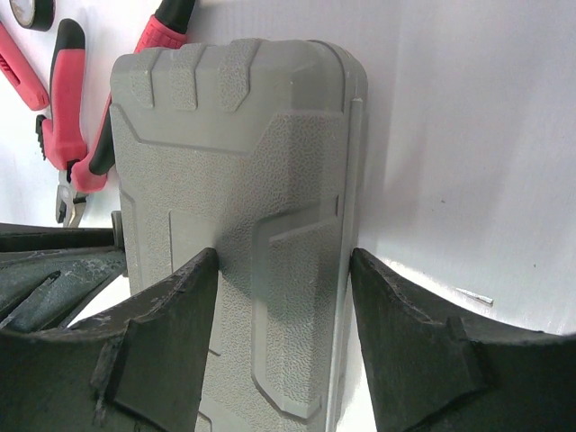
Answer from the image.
Input: If the image were mirrored left-to-right, which side would the pliers at 63,144 be on relative to the red-handled screwdriver at 166,27, right or left? Format: JSON
Output: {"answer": "right"}
Input: With x counting up from the image's left edge, would assigning the pliers at 63,144's x to the red-handled screwdriver at 166,27 by mistake give an x that is too large or too small? Format: JSON
Output: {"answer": "too small"}
